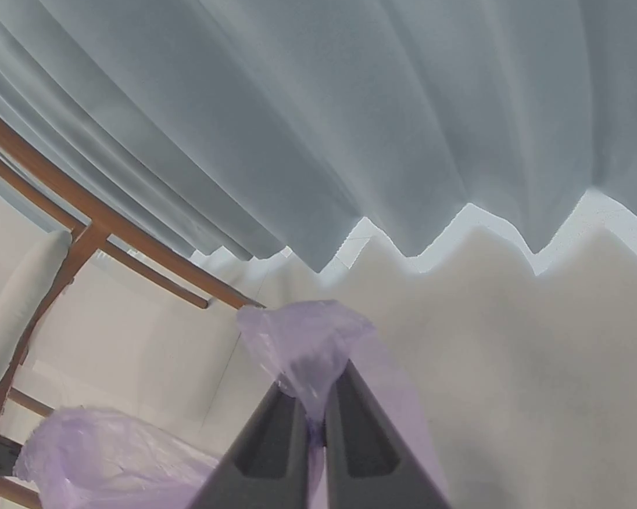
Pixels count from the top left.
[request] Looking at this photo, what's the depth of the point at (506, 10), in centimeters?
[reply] Looks like 14.3 centimeters.
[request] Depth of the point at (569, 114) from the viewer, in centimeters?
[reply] Approximately 22.2 centimeters.
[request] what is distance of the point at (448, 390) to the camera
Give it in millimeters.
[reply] Maybe 369 millimeters.
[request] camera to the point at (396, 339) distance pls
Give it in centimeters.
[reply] Depth: 45.4 centimeters.
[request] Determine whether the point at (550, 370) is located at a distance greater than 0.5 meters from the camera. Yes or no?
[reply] No
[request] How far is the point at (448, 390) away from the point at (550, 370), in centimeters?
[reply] Best guess: 13.1 centimeters.
